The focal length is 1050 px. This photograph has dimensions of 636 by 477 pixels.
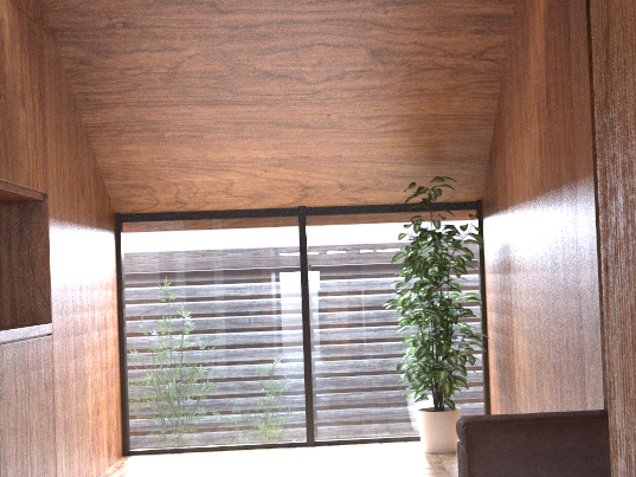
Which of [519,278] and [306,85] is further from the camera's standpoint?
[306,85]

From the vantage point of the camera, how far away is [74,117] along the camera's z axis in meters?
5.91

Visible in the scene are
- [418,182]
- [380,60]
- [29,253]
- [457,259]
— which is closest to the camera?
[29,253]

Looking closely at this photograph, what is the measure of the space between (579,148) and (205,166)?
297 cm

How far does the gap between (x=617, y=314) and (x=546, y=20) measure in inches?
166

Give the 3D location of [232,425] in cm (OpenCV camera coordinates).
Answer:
(-55, 121, 686)

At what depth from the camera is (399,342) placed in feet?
22.5

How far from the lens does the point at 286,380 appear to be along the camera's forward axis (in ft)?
22.5

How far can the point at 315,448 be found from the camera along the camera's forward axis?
6.75 m

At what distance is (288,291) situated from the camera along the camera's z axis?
22.6ft

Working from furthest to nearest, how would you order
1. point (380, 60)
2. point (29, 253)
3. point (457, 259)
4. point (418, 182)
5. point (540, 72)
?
1. point (418, 182)
2. point (457, 259)
3. point (380, 60)
4. point (29, 253)
5. point (540, 72)

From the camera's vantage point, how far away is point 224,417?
6865mm

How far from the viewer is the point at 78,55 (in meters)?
5.68

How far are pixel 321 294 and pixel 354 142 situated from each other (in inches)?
43.7

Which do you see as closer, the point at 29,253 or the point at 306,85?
the point at 29,253

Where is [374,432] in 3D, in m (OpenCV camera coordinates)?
(0.37, 1.27, 6.84)

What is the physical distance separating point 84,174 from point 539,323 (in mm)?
2738

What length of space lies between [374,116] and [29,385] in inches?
97.8

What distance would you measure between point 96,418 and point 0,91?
88.8 inches

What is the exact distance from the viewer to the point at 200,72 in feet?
19.0

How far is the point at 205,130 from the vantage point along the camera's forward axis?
245 inches

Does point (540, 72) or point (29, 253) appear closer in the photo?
point (540, 72)

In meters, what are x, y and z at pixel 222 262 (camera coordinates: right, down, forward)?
(-0.62, 0.15, 6.90)
